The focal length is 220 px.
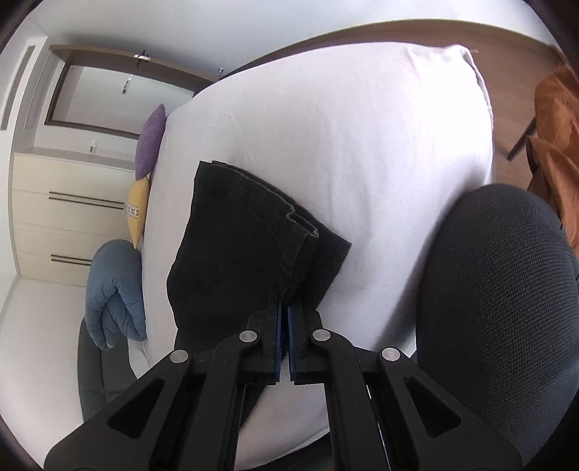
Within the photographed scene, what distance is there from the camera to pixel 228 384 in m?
0.05

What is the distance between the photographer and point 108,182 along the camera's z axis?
204.4 centimetres

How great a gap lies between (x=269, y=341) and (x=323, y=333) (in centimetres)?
2.1

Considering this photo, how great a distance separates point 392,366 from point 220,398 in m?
0.06

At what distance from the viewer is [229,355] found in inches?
2.65

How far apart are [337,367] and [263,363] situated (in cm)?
2.6

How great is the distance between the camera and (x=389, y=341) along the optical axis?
12.1 centimetres

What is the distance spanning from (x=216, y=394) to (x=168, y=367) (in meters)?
0.02

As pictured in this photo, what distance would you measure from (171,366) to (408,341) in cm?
13.3

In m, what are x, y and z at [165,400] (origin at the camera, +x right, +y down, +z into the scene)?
(-0.035, 0.046, 0.045)

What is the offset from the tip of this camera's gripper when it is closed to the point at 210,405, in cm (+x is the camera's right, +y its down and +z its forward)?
(-2.2, 0.8, -8.4)

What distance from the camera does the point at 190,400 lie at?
56mm

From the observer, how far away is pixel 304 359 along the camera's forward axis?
7.3 centimetres

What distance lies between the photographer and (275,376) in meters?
0.07

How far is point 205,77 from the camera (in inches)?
71.35

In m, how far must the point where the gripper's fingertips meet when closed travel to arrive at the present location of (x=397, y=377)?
0.08

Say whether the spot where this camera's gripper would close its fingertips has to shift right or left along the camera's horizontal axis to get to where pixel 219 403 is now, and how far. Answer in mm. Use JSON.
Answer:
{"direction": "left", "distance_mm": 19}

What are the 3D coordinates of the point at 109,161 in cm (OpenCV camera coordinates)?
(-226.4, -98.8, 207.0)

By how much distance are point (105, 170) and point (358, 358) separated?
3029mm

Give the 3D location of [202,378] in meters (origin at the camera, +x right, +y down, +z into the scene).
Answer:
(-0.029, 0.048, 0.063)

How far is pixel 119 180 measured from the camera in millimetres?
2136
